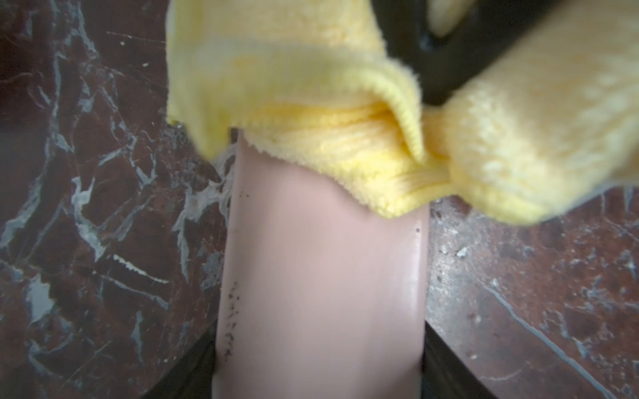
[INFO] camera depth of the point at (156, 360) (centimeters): 10.7
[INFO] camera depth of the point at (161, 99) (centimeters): 11.7
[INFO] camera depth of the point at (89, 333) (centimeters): 11.1
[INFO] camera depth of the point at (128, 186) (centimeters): 11.5
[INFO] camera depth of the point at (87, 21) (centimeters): 12.4
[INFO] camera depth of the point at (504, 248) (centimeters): 9.8
